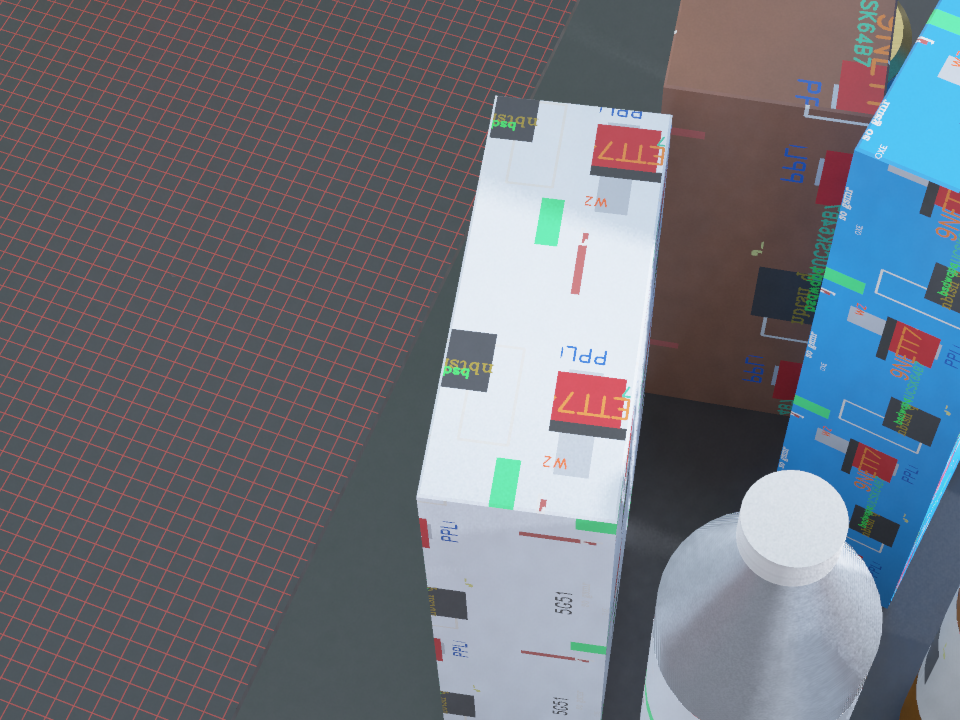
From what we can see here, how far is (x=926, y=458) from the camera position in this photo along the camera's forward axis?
63.8 cm

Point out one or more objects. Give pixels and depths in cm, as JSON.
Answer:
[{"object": "box", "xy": [757, 187], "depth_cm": 65.5}]

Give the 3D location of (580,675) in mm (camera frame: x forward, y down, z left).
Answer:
(654, 109, -35)

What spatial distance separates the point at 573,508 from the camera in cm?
54.8

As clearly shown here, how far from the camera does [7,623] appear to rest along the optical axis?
5.308ft

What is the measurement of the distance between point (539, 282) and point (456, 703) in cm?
19.0

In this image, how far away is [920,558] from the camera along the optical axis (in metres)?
0.752

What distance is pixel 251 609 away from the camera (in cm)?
161.9

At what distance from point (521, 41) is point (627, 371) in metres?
1.398

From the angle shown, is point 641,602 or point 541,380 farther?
point 641,602

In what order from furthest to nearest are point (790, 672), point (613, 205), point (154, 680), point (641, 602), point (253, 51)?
point (253, 51)
point (154, 680)
point (641, 602)
point (613, 205)
point (790, 672)

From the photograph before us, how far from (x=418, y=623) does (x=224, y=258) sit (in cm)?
110.0

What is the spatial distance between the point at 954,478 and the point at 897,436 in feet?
0.478

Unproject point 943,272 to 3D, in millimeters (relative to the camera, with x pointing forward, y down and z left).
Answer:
(551, -26, -136)

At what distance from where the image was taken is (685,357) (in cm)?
76.2

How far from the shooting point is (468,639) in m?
0.642

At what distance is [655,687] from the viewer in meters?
0.611

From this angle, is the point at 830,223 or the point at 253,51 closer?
the point at 830,223
